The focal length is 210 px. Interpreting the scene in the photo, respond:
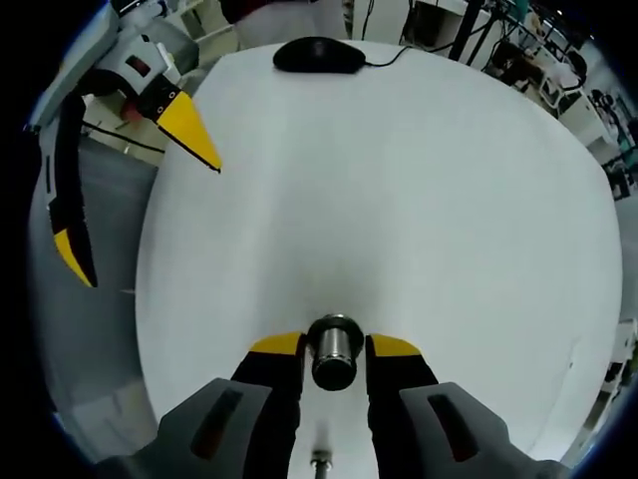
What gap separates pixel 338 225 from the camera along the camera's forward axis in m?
0.155

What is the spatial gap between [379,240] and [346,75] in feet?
0.649

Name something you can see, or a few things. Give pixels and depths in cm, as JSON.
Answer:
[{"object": "bolt", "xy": [334, 351], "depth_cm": 8.6}]

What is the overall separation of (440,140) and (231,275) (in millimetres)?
224

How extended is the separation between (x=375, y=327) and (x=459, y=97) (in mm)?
282

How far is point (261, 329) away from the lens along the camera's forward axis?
14.3 cm

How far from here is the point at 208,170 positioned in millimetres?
171

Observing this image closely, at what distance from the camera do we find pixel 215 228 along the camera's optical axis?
0.524 ft

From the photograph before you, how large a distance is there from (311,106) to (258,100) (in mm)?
64

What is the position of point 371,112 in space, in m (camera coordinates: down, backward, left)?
(-0.129, -0.175, -0.044)

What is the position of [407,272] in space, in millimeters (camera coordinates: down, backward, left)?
(21, -147, -59)

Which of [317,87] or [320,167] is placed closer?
[320,167]

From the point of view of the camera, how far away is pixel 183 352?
0.140 metres

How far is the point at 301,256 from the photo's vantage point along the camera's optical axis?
0.499ft

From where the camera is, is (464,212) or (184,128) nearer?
(184,128)

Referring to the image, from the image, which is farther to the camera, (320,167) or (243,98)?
(243,98)

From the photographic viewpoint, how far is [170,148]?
0.183 metres

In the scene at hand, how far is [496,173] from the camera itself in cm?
15.9
